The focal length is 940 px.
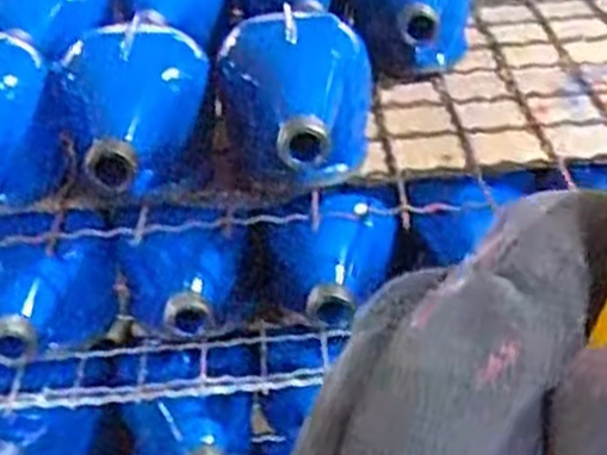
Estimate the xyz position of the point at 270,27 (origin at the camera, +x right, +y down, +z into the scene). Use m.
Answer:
(-0.018, -0.107, 0.506)

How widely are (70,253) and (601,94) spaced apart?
1.143ft

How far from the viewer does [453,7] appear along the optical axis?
2.110ft

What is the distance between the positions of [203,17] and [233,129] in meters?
0.175

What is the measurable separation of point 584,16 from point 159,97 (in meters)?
0.369

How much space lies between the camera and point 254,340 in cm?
56.6

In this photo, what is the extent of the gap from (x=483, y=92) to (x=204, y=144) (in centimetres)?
20.5

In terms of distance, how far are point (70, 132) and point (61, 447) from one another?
0.689 feet

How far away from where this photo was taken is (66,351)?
565 mm

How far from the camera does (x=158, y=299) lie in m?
0.558

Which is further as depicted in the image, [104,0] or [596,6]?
[596,6]

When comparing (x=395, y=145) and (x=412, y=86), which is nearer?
(x=395, y=145)

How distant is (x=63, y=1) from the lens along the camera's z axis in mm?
636

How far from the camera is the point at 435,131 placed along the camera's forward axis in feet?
1.888

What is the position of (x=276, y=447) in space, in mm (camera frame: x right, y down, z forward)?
(-18, 147, 631)

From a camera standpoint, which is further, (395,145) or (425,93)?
(425,93)

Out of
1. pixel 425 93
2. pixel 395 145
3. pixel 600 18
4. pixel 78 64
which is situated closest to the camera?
pixel 78 64

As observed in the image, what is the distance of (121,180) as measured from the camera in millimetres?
459

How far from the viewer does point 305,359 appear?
0.585 meters

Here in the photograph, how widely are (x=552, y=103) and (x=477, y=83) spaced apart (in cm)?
5.7

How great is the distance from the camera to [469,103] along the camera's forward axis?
60.9 centimetres

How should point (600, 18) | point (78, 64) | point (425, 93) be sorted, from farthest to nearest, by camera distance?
point (600, 18), point (425, 93), point (78, 64)

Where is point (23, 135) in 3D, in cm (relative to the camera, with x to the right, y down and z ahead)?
(-14.9, -4.9, 50.6)
